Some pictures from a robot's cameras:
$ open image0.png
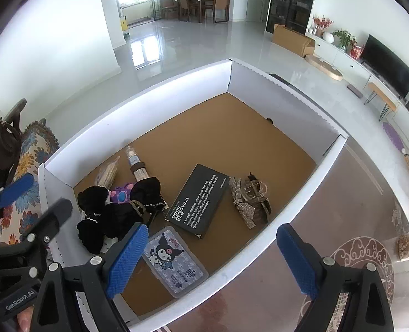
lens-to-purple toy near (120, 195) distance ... 267 millimeters
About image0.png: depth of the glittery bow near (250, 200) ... 243 millimeters
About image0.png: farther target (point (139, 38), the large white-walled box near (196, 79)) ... point (139, 38)
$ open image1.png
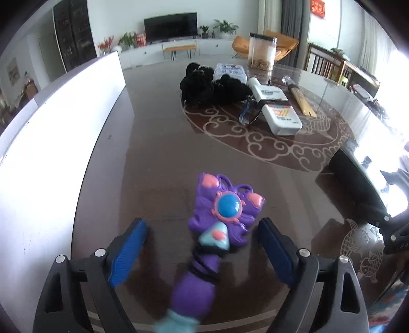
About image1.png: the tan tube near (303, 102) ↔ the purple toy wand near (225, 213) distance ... 273 millimeters
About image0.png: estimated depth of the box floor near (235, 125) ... 366 millimeters
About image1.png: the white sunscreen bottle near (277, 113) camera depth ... 170 millimeters
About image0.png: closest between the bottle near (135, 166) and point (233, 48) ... the bottle near (135, 166)
